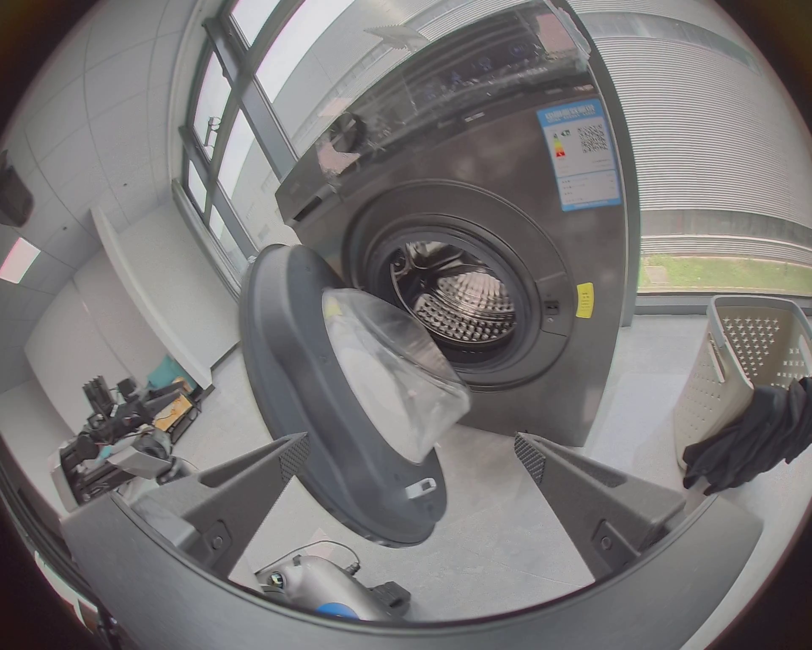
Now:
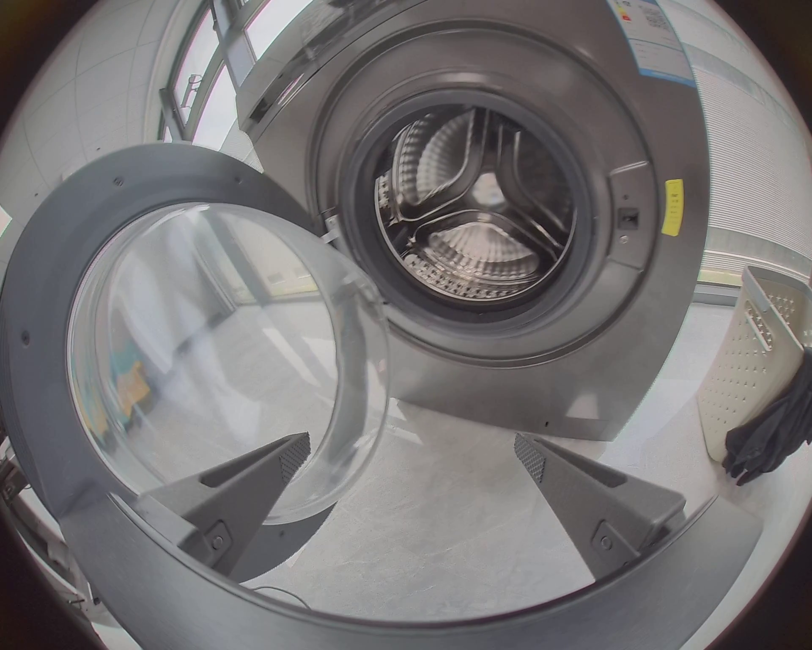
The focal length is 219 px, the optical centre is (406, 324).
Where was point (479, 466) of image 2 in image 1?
[477, 462]
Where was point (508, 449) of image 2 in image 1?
[501, 450]
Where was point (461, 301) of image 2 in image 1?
[457, 343]
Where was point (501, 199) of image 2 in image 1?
hidden
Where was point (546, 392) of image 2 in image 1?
[520, 409]
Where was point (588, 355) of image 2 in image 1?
[541, 386]
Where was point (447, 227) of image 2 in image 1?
[452, 274]
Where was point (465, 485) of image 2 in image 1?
[465, 476]
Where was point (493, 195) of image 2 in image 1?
hidden
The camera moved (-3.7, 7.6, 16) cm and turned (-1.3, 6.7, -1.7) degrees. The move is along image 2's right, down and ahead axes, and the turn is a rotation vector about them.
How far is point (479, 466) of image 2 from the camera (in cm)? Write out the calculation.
Match in image 1: (477, 462)
Lens distortion: too large to triangulate
Depth ≈ 42.5 cm
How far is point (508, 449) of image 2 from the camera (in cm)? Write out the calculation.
Match in image 1: (501, 450)
Lens distortion: too large to triangulate
Depth ≈ 43.2 cm
